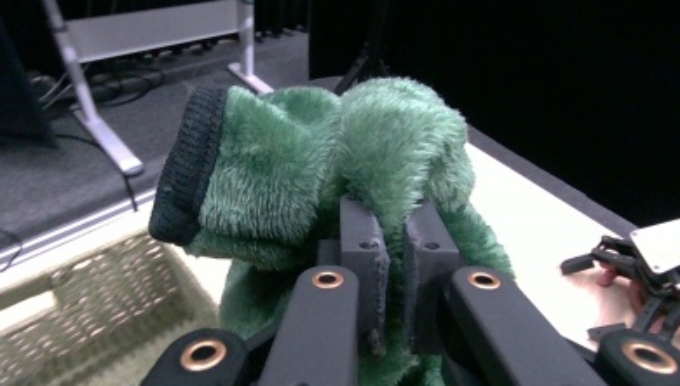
1. Which has the larger distance to the camera, the dark knit cuff @ (183,172) or pixel (11,180)?
Pixel (11,180).
2. How far is pixel (523,208) from where the picture was taken, in centimetres? No need to be exact.
Roughly 59 centimeters.
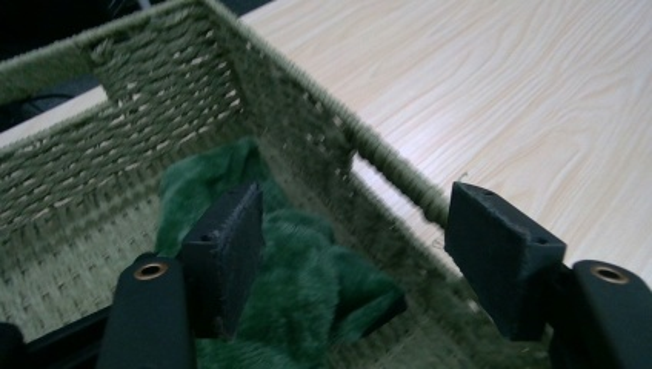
3. Which has the larger distance to the camera, the cloth @ (300,277) or pixel (605,108)?
Pixel (605,108).
4. How far is pixel (162,68) from where the picture was taken, in centimetres? No need to be exact.
Roughly 24 centimeters.
